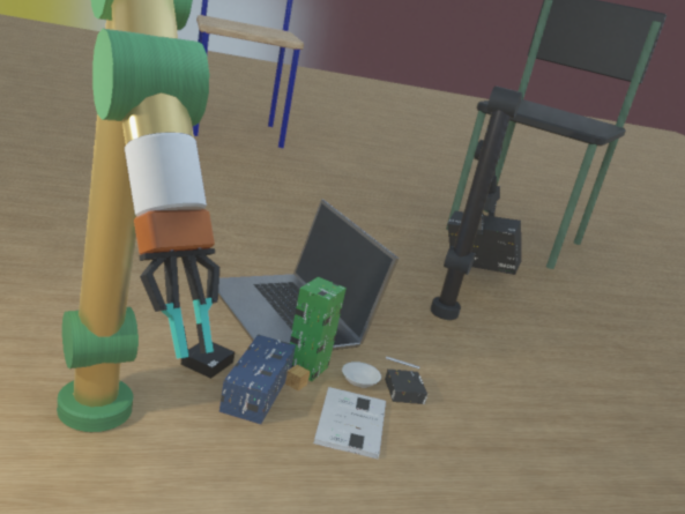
- closer: the spot at column 352, row 302 or the book at pixel column 351, row 423: The book at pixel column 351, row 423
- larger camera distance the spot at column 169, row 59 or the box at pixel column 492, row 243: The box at pixel column 492, row 243
- the laptop at pixel column 328, row 260 behind the spot at column 677, row 451 (depth): 0.28 m
- the spot at column 121, row 423 camera range: 1.14 m
- camera-nearest of the spot at column 373, row 355 and the spot at column 505, row 208: The spot at column 373, row 355
- the spot at column 104, row 377 z-depth: 1.10 m
